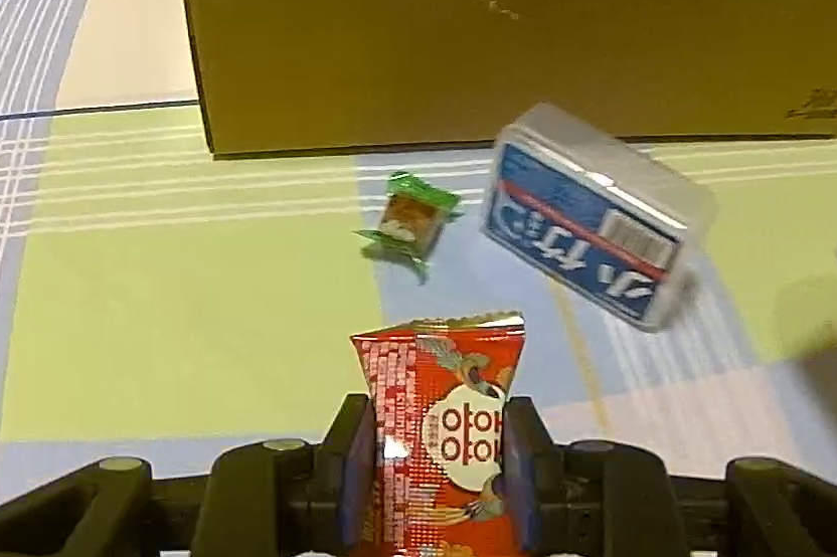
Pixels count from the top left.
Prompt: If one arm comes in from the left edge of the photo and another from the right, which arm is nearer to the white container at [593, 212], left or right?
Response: Right

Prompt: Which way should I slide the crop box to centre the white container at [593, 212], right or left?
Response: Right

